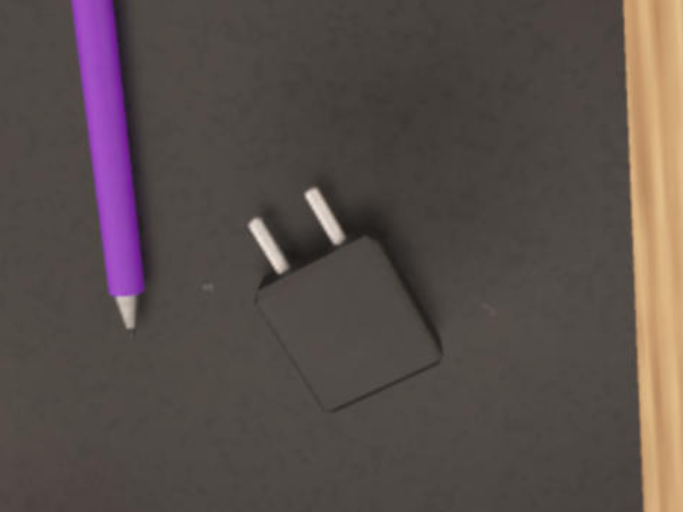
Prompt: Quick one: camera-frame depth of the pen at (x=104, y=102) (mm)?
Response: It's about 199 mm away.

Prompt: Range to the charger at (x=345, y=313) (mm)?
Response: About 208 mm.

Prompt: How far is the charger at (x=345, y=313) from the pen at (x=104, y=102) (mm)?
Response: roughly 90 mm

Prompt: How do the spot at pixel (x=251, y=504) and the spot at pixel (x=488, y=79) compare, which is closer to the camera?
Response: Closer: the spot at pixel (x=488, y=79)

